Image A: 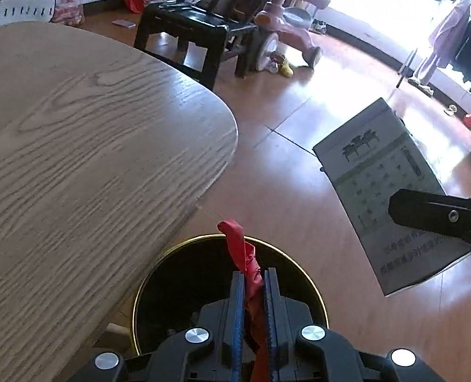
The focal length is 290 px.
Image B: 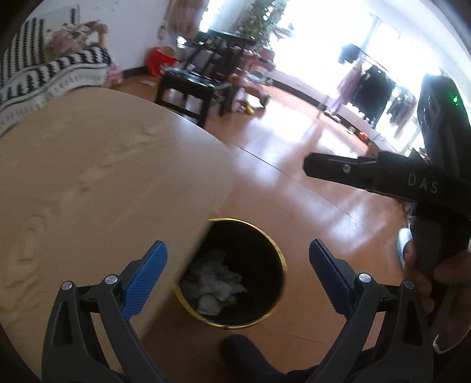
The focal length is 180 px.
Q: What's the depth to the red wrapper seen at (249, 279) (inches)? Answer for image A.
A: Approximately 4.8 inches.
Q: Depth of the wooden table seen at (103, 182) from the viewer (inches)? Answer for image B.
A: 6.6 inches or so.
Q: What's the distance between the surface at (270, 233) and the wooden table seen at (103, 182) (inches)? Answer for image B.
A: My estimate is 26.7 inches.
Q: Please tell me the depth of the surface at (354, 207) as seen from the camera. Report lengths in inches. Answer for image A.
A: 5.8 inches.
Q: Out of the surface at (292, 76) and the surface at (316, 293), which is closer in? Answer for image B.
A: It's the surface at (316, 293).
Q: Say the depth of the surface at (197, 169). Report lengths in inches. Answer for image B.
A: 8.8 inches.
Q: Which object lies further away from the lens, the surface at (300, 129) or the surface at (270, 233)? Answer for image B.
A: the surface at (300, 129)
